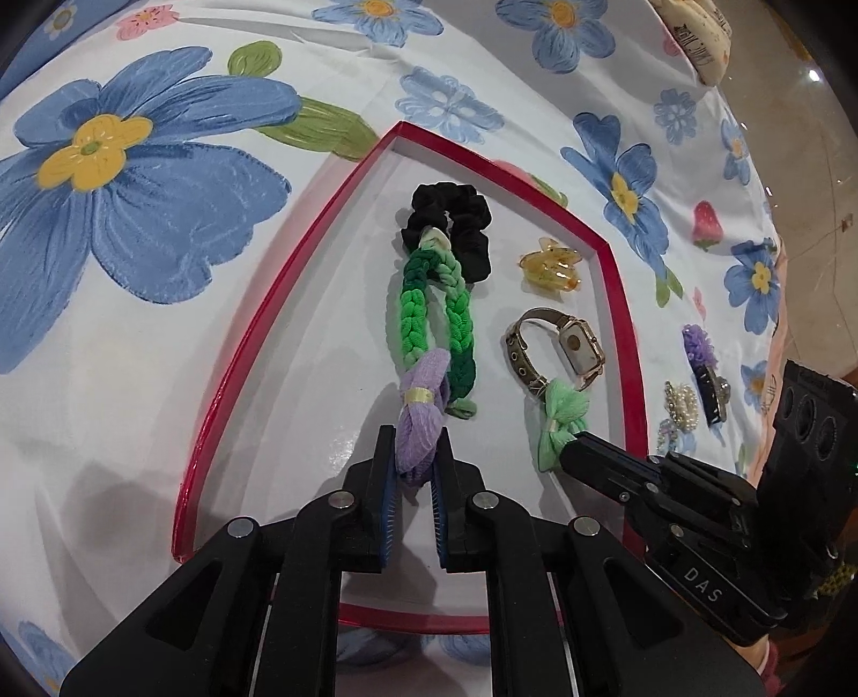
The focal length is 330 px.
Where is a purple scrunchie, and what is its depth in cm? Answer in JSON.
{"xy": [421, 420], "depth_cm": 10.5}
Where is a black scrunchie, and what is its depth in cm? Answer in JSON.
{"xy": [466, 206], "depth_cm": 19.6}
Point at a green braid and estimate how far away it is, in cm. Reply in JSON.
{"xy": [430, 257], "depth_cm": 15.7}
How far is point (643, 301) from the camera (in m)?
0.300
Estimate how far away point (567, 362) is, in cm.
20.0
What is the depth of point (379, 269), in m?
0.166
